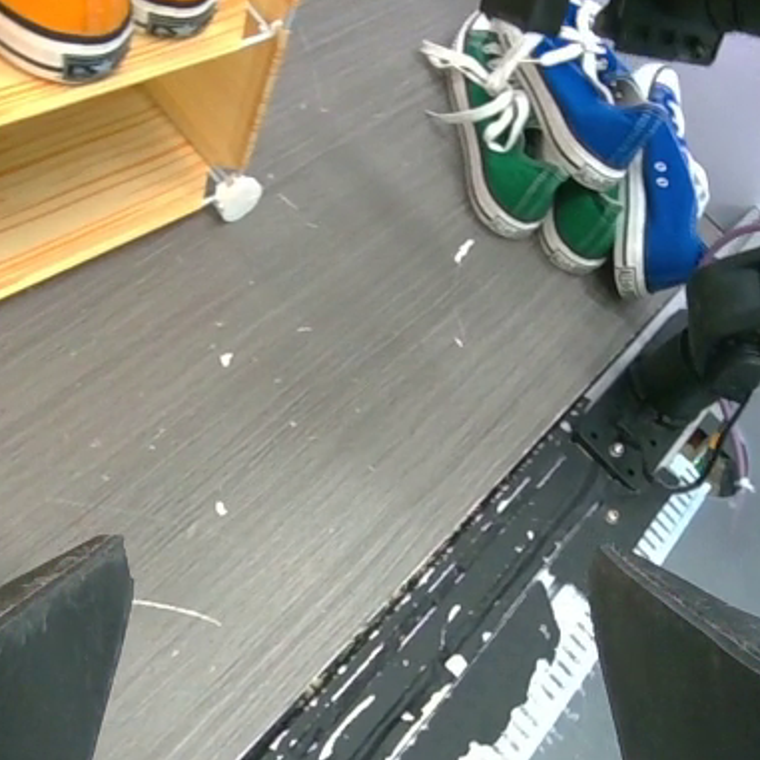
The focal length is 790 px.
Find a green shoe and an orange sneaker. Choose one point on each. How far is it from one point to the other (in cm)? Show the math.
Green shoe: pixel (513, 186), depth ≈ 63.9 cm
Orange sneaker: pixel (60, 30), depth ≈ 35.4 cm
Difference across the image ≈ 26.0 cm
Depth difference = 63.9 − 35.4 = 28.5 cm
Total distance = √(difference across the image² + depth difference²) = √(26.0² + 28.5²) = 38.6 cm
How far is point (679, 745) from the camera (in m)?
0.11
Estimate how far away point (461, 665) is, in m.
0.50
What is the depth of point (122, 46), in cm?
37.9
